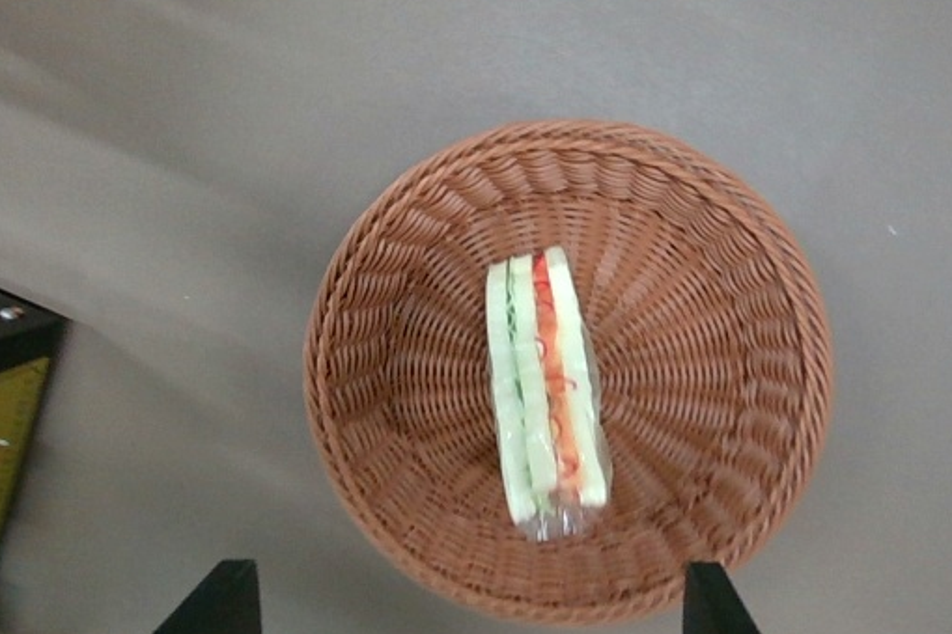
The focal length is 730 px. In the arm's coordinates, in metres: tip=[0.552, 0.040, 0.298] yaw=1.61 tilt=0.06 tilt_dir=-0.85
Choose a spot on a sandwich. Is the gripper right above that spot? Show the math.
Sandwich: pixel (549, 392)
Spot straight below the gripper: (523, 358)
Error right in the image ≈ 0.013 m
Error up in the image ≈ -0.016 m
Image right, in the arm's axes = (cos(yaw), sin(yaw)) = (cos(1.61), sin(1.61)) = (-0.039, 0.999)
Image up, in the arm's axes = (-sin(yaw), cos(yaw)) = (-0.999, -0.039)
Move = error right × image right + error up × image up = 0.013 × (-0.039, 0.999) + (-0.016) × (-0.999, -0.039) = (0.015, 0.014) m
Goal = tip + move = (0.552, 0.040) + (0.015, 0.014) = (0.567, 0.054) m
Distance to move = √(0.015² + 0.014²) = 0.021 m
Lined up (within 0.02 m)? 0.021 ≥ 0.02, so no
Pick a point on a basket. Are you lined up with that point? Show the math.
Basket: pixel (751, 463)
Spot straight below the gripper: (523, 358)
Error right in the image ≈ 0.132 m
Error up in the image ≈ -0.076 m
Image right, in the arm's axes = (cos(yaw), sin(yaw)) = (cos(1.61), sin(1.61)) = (-0.039, 0.999)
Image up, in the arm's axes = (-sin(yaw), cos(yaw)) = (-0.999, -0.039)
Move = error right × image right + error up × image up = 0.132 × (-0.039, 0.999) + (-0.076) × (-0.999, -0.039) = (0.071, 0.135) m
Goal = tip + move = (0.552, 0.040) + (0.071, 0.135) = (0.623, 0.175) m
Distance to move = √(0.071² + 0.135²) = 0.153 m
Lined up (within 0.02 m)? 0.153 ≥ 0.02, so no
